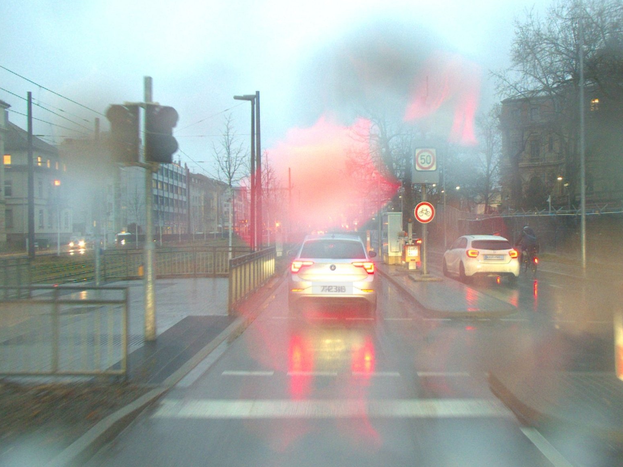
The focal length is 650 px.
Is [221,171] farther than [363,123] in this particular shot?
Yes

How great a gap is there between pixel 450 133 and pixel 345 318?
8946 millimetres

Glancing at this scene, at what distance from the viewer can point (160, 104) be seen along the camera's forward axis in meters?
8.82

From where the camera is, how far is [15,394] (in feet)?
20.3

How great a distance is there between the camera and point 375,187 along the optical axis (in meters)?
19.1

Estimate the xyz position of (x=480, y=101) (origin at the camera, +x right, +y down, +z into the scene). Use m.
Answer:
(4.83, -3.60, 18.38)

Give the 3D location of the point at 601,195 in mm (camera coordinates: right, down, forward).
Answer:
(2367, -294, 5203)

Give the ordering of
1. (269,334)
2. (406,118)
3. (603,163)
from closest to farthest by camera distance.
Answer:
(603,163)
(269,334)
(406,118)

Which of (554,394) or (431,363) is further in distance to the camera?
(431,363)

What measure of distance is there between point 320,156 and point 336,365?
28.1 feet

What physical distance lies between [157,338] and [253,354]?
1.64m

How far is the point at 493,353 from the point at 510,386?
0.94ft

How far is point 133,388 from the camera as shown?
6.44 meters

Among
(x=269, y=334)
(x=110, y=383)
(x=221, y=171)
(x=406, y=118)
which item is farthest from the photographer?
(x=221, y=171)

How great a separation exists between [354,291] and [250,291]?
3.48 metres

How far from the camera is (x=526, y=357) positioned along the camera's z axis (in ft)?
17.5

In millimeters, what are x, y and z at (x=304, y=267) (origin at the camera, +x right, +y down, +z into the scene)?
(-116, 579, 11570)

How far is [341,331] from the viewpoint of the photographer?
11493 mm

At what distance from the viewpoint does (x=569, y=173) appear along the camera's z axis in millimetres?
5277

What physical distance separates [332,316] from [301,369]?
101 cm

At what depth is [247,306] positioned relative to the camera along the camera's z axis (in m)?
13.2

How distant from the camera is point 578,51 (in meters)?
5.13

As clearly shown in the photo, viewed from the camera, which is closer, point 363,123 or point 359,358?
point 359,358
